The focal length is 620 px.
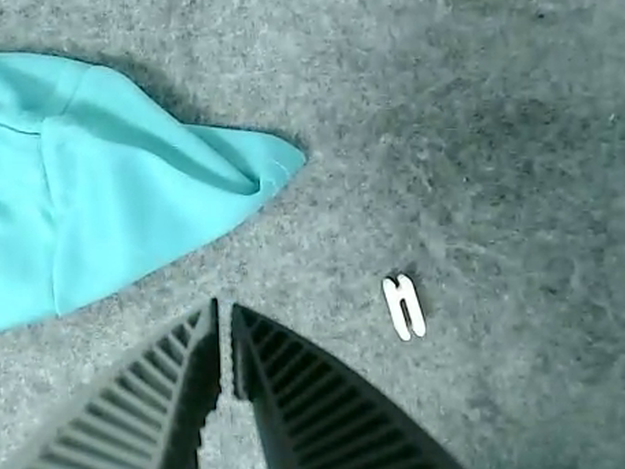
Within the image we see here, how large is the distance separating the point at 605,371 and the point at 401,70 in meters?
0.119

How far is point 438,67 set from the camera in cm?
20.6

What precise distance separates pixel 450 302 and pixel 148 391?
0.132 metres

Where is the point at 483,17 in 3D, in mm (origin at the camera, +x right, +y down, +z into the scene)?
(55, -71, 204)

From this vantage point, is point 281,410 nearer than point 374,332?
Yes

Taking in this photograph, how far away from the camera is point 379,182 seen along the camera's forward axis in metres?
0.209

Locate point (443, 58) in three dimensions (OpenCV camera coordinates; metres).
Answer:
(0.043, -0.058, 0.206)

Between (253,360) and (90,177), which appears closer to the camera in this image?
(253,360)

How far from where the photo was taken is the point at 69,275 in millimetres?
205

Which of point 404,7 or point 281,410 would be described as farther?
point 404,7

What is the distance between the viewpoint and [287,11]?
0.207 meters

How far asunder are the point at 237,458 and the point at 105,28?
6.19 inches

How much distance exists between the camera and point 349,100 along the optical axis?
208 mm

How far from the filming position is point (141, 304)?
0.708ft

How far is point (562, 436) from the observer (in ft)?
0.696

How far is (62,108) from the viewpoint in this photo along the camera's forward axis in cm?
19.8

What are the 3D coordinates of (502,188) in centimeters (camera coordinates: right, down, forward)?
(6.2, -1.5, 20.7)

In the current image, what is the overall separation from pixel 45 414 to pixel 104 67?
0.414 ft

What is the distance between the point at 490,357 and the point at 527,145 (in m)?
0.071

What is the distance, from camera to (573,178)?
0.206 metres
